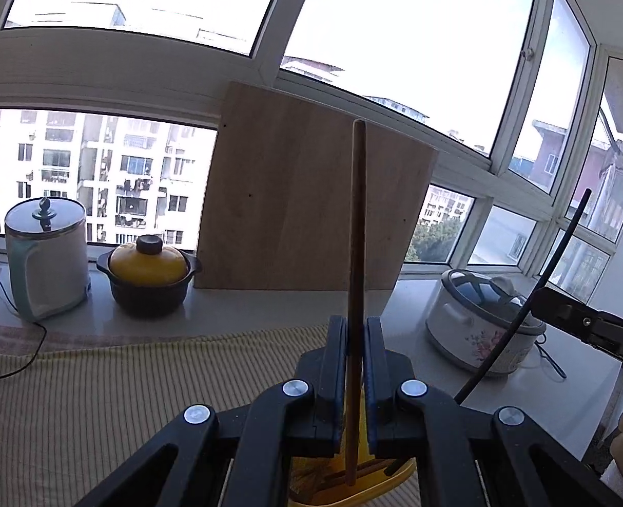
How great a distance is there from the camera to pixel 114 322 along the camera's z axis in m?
0.454

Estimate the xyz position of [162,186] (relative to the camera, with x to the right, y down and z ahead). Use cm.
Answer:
(-32.3, -14.0, 61.6)

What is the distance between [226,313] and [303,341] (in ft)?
0.512

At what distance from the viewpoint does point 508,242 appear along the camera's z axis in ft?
4.585

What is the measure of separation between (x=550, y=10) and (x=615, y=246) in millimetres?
1210

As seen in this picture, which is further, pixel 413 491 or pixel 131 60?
pixel 131 60

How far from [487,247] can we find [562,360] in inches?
27.67

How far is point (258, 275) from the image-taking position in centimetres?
68.4

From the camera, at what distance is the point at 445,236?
3.617 ft

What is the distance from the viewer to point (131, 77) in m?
0.434

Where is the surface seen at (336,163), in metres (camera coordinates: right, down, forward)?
(0.052, -0.191, 0.654)

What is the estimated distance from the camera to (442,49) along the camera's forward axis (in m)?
0.734

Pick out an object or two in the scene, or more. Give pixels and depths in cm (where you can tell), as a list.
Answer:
- brown wooden chopstick (357, 229)
- yellow tub (346, 491)
- yellow-lidded casserole (148, 270): 47.5 cm
- wooden board (299, 209): 66.3 cm
- striped yellow cloth (94, 409)
- pale kettle pot (45, 255)

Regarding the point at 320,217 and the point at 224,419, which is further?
the point at 320,217

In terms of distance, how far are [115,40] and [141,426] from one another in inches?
23.65

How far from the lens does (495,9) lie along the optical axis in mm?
716

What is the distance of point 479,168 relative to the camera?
0.913 meters

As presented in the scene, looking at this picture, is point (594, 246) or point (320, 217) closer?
point (320, 217)
